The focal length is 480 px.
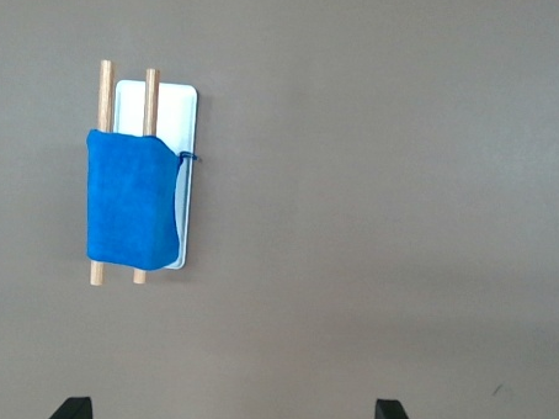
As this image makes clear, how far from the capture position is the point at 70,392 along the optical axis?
2.157ft

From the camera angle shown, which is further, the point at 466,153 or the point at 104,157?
the point at 466,153

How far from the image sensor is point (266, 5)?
624mm

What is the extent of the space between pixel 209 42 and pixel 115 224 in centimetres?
27.1

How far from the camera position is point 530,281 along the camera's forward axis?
0.635 meters

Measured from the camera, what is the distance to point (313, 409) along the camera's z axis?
2.138 feet

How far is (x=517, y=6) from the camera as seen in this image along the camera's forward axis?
618 mm

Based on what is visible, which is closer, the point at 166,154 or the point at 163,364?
the point at 166,154

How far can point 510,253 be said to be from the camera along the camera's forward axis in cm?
63.4

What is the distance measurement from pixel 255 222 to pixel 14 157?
13.40 inches

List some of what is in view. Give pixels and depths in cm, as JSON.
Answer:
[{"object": "tray", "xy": [172, 101], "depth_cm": 62.8}, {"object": "towel", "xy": [132, 201], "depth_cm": 52.2}]

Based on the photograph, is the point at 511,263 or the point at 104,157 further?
the point at 511,263

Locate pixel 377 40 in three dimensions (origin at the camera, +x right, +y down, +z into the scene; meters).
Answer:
(0.123, -0.212, 0.623)

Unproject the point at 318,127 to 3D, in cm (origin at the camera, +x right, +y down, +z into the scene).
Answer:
(5.0, -10.5, 63.0)

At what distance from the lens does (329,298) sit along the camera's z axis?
64.2cm

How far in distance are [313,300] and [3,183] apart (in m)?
0.454

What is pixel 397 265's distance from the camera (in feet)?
2.093

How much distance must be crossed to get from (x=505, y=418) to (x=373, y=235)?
31.6 centimetres
